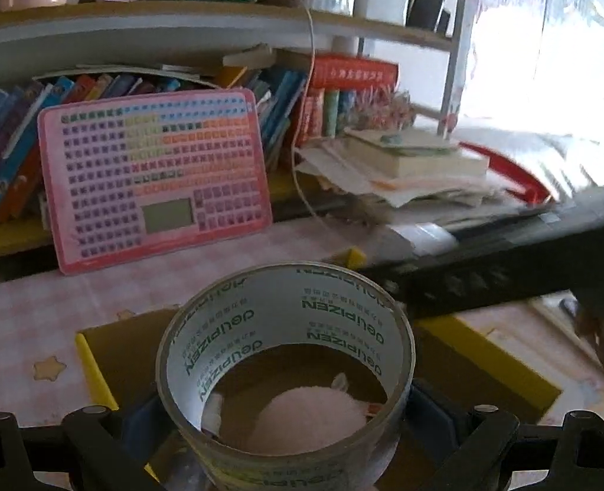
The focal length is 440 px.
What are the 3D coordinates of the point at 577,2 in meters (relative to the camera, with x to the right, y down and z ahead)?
(1.229, -1.120, 1.472)

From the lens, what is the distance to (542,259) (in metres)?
0.123

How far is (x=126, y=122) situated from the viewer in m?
0.540

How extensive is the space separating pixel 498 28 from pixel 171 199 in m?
1.279

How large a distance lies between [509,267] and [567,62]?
2.036 meters

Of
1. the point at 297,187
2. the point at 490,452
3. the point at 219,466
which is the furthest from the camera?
the point at 297,187

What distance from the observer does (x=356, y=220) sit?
0.739 meters

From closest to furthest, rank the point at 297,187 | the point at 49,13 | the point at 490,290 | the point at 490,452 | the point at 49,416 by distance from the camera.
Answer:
1. the point at 490,452
2. the point at 490,290
3. the point at 49,416
4. the point at 49,13
5. the point at 297,187

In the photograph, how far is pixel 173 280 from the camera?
0.527 metres

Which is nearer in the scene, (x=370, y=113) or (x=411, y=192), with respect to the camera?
(x=411, y=192)

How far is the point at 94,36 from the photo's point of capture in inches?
24.34

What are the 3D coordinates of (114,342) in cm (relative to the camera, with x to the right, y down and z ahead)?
(-12.3, 6.3, 26.7)

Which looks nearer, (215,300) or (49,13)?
(215,300)

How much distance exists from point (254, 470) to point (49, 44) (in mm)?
740

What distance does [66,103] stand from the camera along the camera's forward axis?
51.7cm

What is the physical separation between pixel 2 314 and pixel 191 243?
0.274 metres

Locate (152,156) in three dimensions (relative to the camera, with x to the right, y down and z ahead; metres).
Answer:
(-0.200, -0.123, 0.564)

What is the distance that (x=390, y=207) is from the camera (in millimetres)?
647

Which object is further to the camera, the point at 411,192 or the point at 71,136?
the point at 411,192

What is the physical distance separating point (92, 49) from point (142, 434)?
71.7cm

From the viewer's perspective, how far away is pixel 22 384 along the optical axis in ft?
1.121

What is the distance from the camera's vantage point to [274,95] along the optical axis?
0.719 metres

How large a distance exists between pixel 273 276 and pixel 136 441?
7.1 centimetres
